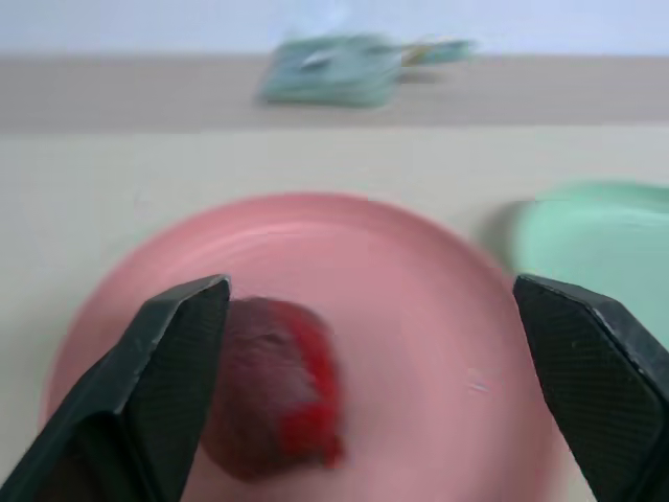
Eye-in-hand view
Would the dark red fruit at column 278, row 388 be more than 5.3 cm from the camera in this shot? yes
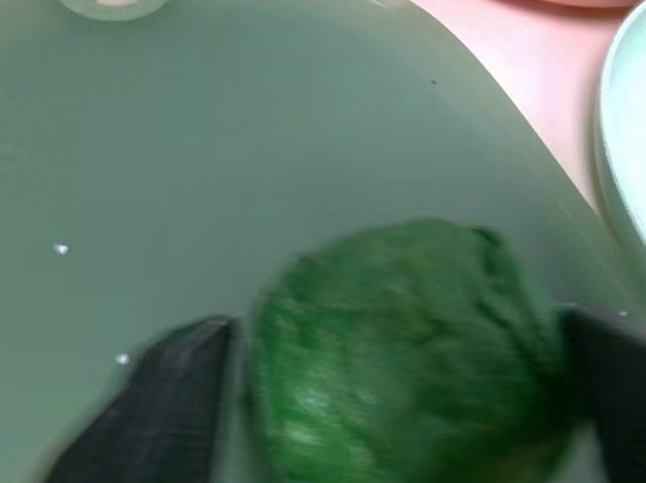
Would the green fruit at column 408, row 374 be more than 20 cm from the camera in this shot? no
